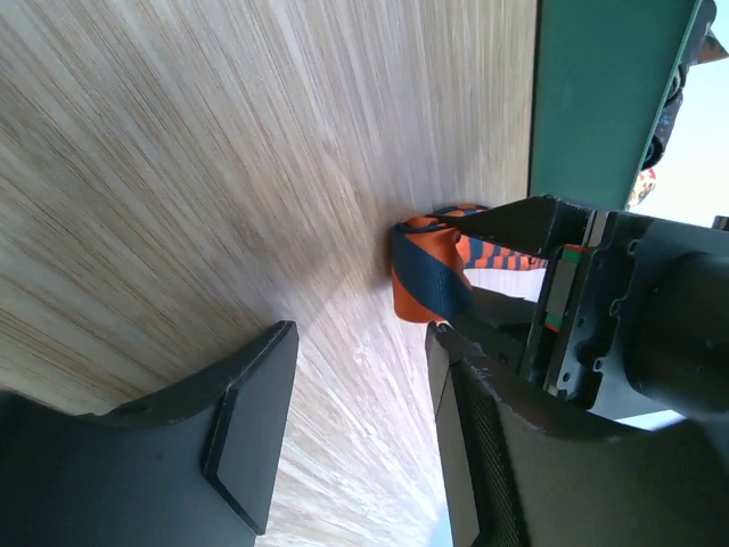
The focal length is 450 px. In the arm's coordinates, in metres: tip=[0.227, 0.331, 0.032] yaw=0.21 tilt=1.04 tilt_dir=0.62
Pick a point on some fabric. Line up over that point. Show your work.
Fabric: at (431, 253)
Spot straight below the gripper: (308, 307)
Error right in the image ≈ 0.046 m
Error up in the image ≈ 0.009 m
Image right, in the arm's axes = (cos(yaw), sin(yaw)) = (cos(0.21), sin(0.21)) = (0.978, 0.208)
Image up, in the arm's axes = (-sin(yaw), cos(yaw)) = (-0.208, 0.978)
Move = error right · image right + error up · image up = 0.046 · (0.978, 0.208) + 0.009 · (-0.208, 0.978) = (0.043, 0.018) m
Target = tip + move = (0.227, 0.331) + (0.043, 0.018) = (0.270, 0.349) m
Distance to move = √(0.043² + 0.018²) = 0.047 m
Lined up to begin with (within 0.02 m)? 0.047 ≥ 0.02, so no
